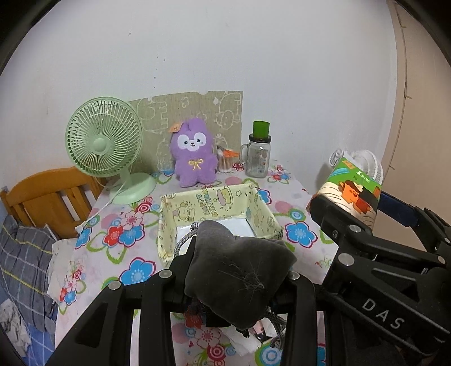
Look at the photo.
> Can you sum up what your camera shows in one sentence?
I see a dark grey bundle of cloth at my black gripper, above a table with a floral cloth and various household items on it.
> Please give distance of the tablecloth at (135, 225) from the purple plush rabbit at (194, 153). (Unit: millimeters) No need to be exact.
approximately 268 mm
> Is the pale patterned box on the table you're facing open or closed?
It's open at the top.
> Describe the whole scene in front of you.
A table against a pale wall is covered with a colourful floral cloth and holds a green fan, a purple plush toy, a clear container with a green top and a pale patterned box. A wooden chair with fabric on it stands to the left. My black gripper is in the foreground, with a crumpled grey cloth at it.
